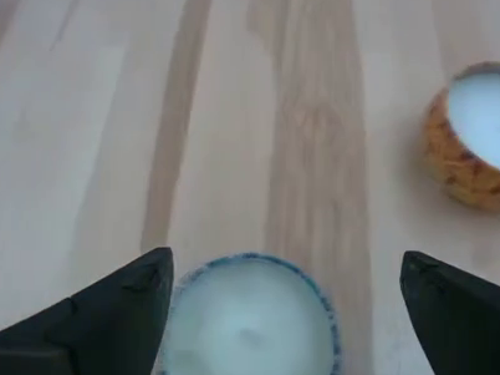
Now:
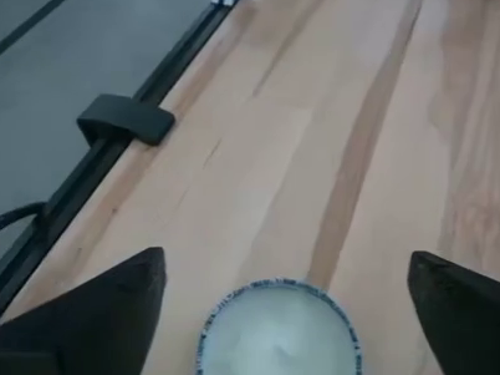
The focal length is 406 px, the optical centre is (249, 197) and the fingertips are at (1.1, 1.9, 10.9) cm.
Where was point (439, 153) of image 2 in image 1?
[263, 63]
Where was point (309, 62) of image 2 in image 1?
out of view
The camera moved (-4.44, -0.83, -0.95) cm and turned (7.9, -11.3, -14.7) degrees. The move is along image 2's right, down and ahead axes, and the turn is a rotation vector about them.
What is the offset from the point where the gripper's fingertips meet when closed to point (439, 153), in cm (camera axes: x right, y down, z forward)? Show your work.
Match in image 1: (263, 63)
Lens distortion: small
Without the rotation = (263, 63) rotated by (-7.9, 11.3, 14.7) degrees = (369, 137)
Disparity in x = 369 - 439 = -70 px
Pixels from centre = 369 - 249 = 120 px
Depth = (focal length * move right - pixels from centre * move ahead) / disparity = (406 * (-4.44) - 120 * (-0.95)) / (-70) = (-1802.64 - (-114)) / (-70) = -1688.64 / (-70) = 24.1 cm
Right of the camera = (x - centre x) * depth / focal length = (439 - 249) * 24.1 / 406 = 11.3 cm
Down from the camera = (y - centre y) * depth / focal length = (153 - 197) * 24.1 / 406 = -2.6 cm
From the fingertips = (right, down, depth) - fingertips = (11.3, -2.6, 24.1) - (1.1, 1.9, 10.9) = (10.2, -4.5, 13.2) cm
Between the fingers? no
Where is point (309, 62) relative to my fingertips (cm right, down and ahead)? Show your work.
Match in image 1: out of view, so can't triangulate
Estimated depth: about 29.2 cm
Right of the camera = (x - centre x) * depth / focal length = (309 - 249) * 29.2 / 406 = 4.3 cm
Down from the camera = (y - centre y) * depth / focal length = (62 - 197) * 29.2 / 406 = -9.7 cm
From the fingertips = (right, down, depth) - fingertips = (4.3, -9.7, 29.2) - (1.1, 1.9, 10.9) = (3.2, -11.6, 18.3) cm
Between the fingers? no
